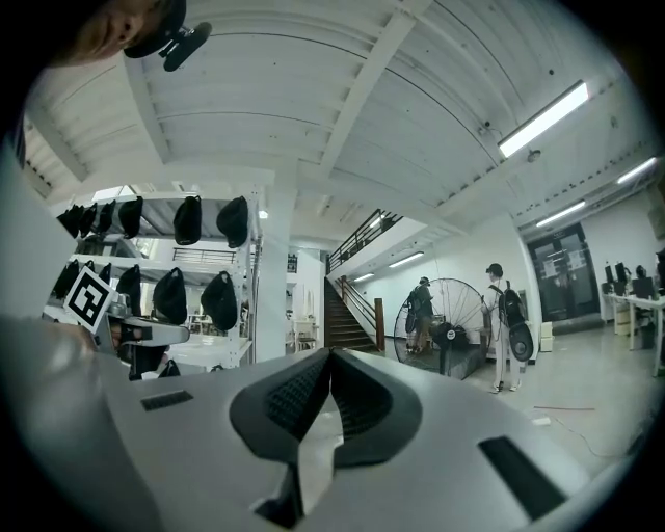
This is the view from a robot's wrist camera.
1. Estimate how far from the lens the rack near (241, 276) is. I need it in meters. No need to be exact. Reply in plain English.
Somewhere near 0.7 m.
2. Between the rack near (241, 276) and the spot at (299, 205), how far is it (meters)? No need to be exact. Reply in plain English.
Somewhere around 7.5 m.
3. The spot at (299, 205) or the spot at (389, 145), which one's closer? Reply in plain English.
the spot at (389, 145)
